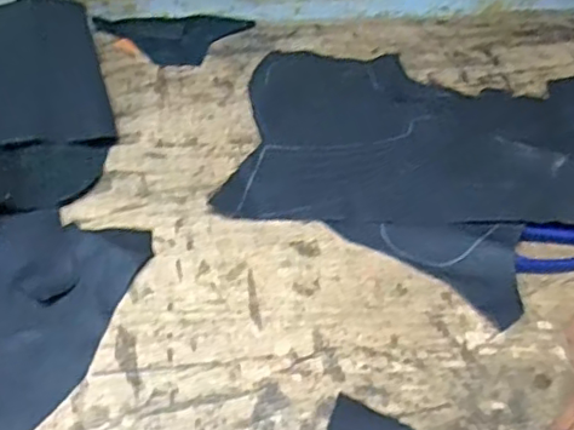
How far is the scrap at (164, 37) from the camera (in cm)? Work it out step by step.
Opposite edges: (95, 28), (255, 25)
Real span ≈ 14.3 cm
Span in the image = √((255 - 95)² + (28 - 25)²) = 160 px
Focal length ≈ 680 px
Distance from the camera = focal length · real span / span in the image = 680 · 14.3 / 160 = 60.8 cm
